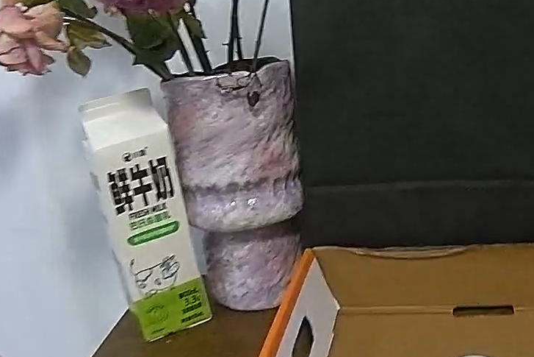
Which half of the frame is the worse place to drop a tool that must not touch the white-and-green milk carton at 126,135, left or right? left
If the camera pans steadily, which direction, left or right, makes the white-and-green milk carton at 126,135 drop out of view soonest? right
